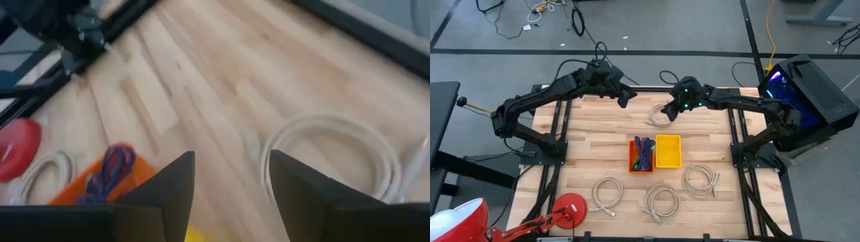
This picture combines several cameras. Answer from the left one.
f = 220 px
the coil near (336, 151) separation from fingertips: 18 cm
